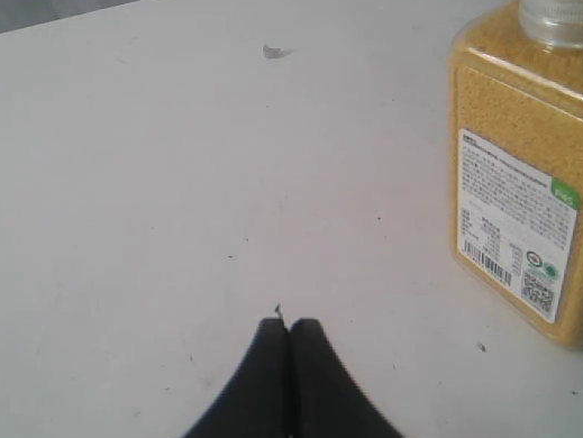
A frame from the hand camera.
estimated depth of point <321, 171> = 37.2 centimetres.
closer to viewer point <292, 37> vs point <472, 334> = Point <472, 334>.
which farther point <99, 316> vs point <369, 371> = Point <99, 316>.
camera-to-point <216, 331> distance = 29.2 centimetres.
range point <292, 37> to point <535, 299> = 36.4 centimetres.
point <535, 299> range from camera = 24.5 centimetres.
